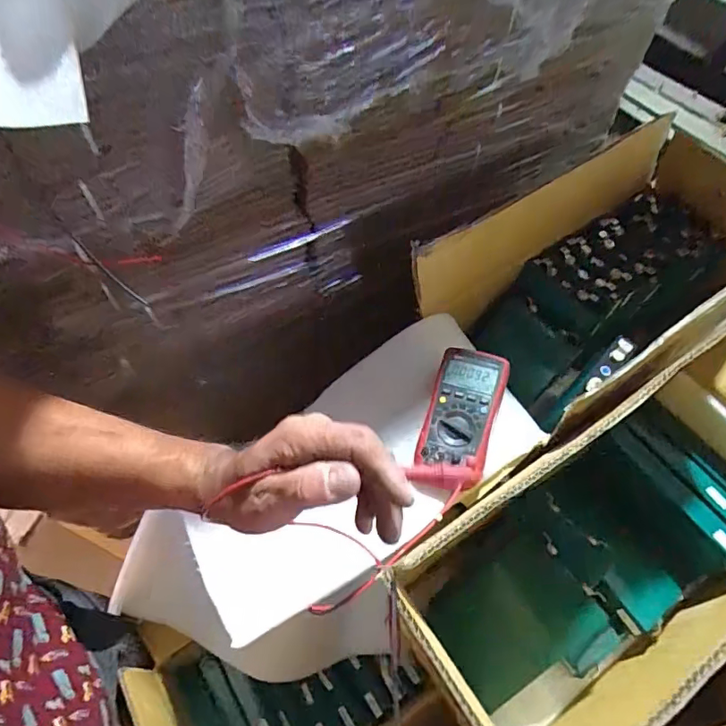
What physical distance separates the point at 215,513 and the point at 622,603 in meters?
0.612

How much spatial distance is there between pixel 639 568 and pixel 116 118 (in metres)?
0.800

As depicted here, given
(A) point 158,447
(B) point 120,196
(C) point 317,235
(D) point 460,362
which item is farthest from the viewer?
(C) point 317,235

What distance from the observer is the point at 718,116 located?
976mm

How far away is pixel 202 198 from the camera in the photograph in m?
0.566

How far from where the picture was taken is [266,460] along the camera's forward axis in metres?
0.315

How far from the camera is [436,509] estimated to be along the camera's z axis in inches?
23.85

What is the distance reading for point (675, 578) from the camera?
0.679 meters

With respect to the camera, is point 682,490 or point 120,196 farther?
point 682,490

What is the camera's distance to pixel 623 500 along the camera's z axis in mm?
692

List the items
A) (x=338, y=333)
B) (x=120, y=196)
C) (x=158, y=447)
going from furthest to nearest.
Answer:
(x=338, y=333)
(x=120, y=196)
(x=158, y=447)

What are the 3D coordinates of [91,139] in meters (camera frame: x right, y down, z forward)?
(-0.252, -0.207, 0.480)

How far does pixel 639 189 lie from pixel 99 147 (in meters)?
0.889

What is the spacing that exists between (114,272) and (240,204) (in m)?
0.172

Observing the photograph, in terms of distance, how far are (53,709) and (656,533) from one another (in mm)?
683

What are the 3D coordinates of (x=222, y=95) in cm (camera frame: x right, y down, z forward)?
(-12.7, -24.2, 46.7)

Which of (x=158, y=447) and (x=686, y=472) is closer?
(x=158, y=447)

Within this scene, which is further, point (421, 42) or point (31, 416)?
point (421, 42)

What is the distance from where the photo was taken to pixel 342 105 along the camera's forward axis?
1.912ft

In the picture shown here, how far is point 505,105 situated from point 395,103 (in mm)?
208

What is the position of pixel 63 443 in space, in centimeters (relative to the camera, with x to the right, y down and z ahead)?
(-20.7, 5.6, 35.6)

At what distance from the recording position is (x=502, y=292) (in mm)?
854

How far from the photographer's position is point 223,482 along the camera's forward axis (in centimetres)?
32.9
